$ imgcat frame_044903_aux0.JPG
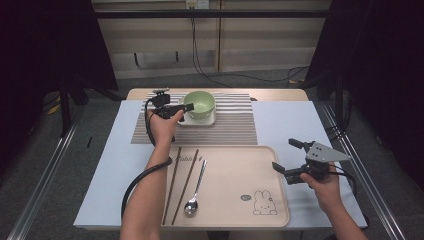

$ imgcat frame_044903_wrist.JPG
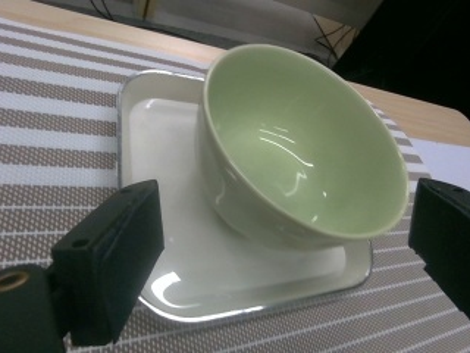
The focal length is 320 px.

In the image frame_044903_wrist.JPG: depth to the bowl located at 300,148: 22.0 centimetres
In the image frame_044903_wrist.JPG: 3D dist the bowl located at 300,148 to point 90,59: 15.6 centimetres
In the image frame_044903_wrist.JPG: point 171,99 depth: 21.9 centimetres
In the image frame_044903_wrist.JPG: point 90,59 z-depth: 22.2 centimetres
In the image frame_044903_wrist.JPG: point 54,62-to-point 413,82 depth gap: 111.3 centimetres
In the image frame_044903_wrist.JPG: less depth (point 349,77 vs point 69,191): Point 69,191
